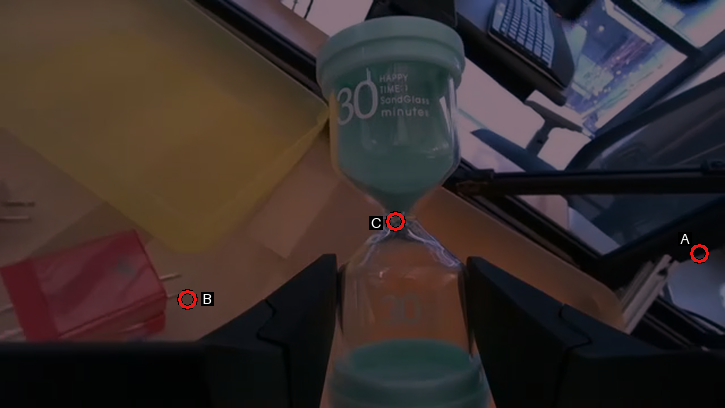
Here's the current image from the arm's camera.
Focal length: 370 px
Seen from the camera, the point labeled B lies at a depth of 26.7 centimetres.
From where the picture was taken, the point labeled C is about 9.9 centimetres away.
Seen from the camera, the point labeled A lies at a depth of 38.7 centimetres.
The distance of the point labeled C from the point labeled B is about 22.7 centimetres.
